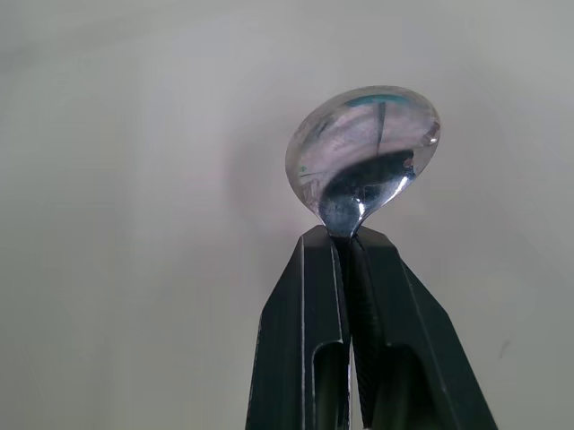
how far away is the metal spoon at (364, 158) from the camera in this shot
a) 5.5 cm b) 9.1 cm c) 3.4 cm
b

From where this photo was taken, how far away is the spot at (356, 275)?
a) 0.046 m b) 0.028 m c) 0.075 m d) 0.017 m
c

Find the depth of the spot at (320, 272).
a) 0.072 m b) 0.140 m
a

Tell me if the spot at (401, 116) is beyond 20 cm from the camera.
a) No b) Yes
a

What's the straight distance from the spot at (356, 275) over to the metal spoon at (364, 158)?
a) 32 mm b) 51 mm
a

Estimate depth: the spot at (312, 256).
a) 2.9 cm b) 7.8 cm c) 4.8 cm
b

